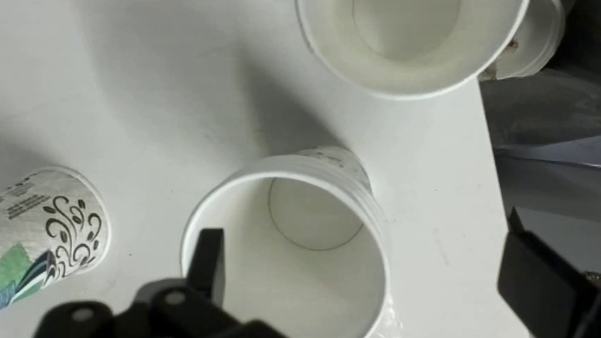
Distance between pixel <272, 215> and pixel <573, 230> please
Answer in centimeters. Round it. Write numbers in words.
Thirty-four centimetres.
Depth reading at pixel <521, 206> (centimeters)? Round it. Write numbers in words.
Sixty centimetres.
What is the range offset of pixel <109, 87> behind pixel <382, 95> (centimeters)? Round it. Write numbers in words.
Fourteen centimetres.
